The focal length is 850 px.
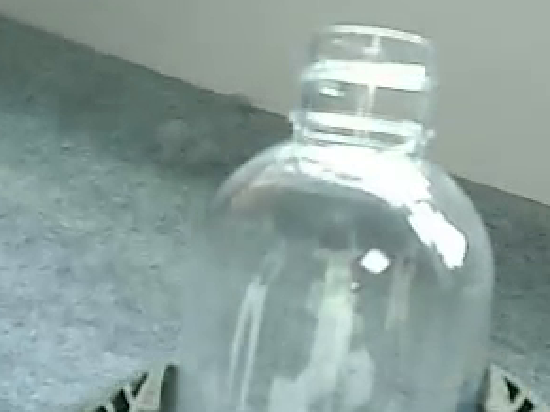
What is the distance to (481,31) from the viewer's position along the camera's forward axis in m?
0.448

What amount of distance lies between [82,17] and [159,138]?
0.461 ft

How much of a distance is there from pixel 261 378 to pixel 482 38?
0.382m

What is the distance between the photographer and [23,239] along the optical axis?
1.222 ft

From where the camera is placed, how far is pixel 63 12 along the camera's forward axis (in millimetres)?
570

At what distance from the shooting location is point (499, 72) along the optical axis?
1.482ft

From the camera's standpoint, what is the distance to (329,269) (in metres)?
0.093

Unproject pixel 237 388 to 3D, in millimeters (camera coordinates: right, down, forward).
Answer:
(-5, 22, 103)

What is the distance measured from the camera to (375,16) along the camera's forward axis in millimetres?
471

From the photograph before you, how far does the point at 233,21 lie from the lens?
0.514 meters

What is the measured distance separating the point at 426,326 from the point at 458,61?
0.383 metres

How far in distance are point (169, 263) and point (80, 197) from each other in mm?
65

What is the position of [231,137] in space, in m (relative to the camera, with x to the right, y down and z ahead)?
(-0.025, -0.039, 0.486)

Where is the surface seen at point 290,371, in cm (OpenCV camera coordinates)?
(0.2, 1.9, 9.8)

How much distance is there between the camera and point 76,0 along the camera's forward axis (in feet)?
1.843

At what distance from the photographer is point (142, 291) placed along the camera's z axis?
13.90 inches
